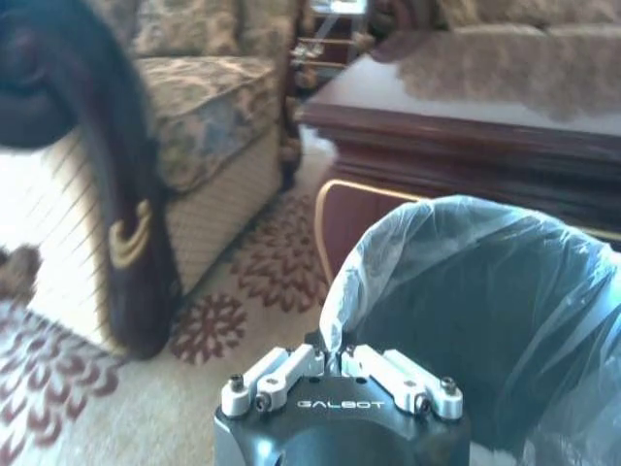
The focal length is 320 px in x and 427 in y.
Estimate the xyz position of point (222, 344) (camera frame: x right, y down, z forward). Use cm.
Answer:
(-23.8, 21.5, 83.1)

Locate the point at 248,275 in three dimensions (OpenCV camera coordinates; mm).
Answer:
(-209, 97, 1028)

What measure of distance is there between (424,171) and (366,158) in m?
0.096

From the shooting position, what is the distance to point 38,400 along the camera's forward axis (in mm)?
710

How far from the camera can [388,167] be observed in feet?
1.721

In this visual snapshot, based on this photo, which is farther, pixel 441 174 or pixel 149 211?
pixel 149 211

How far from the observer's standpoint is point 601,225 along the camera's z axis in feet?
1.367

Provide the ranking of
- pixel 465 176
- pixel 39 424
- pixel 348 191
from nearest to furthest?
pixel 465 176
pixel 348 191
pixel 39 424

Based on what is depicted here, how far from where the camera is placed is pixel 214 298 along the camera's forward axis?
0.948m

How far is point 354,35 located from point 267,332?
1346 millimetres

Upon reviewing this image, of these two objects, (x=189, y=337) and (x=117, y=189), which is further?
(x=189, y=337)

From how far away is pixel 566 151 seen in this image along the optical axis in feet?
1.283

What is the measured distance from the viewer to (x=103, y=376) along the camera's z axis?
0.762m

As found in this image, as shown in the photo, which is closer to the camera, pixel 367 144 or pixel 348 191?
pixel 367 144

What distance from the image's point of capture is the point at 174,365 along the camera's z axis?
30.78 inches

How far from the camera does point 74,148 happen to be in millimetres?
549

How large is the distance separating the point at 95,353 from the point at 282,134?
767 millimetres

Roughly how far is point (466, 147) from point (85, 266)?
0.720 meters

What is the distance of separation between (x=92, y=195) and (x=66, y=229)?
9.2 centimetres

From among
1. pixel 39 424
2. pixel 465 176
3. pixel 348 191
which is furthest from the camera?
pixel 39 424

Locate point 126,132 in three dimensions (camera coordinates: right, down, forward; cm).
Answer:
(-34.6, -14.3, 58.3)

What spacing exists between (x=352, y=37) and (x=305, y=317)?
50.82 inches

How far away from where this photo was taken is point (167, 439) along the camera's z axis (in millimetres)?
653
